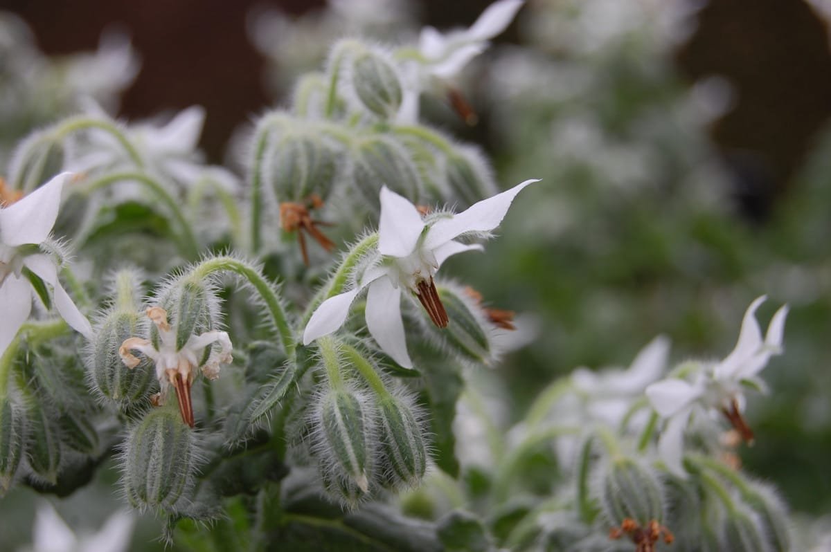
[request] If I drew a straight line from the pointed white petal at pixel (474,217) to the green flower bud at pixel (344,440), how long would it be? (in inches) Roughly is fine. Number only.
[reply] 1
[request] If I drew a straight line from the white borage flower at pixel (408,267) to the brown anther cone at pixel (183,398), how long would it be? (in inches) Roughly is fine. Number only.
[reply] 1
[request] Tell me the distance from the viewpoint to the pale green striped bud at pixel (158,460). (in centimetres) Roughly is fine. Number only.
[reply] 14
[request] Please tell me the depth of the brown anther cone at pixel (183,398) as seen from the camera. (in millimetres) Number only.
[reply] 135
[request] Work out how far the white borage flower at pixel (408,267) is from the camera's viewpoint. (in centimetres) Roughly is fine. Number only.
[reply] 14
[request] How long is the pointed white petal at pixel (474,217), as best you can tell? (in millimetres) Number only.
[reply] 13
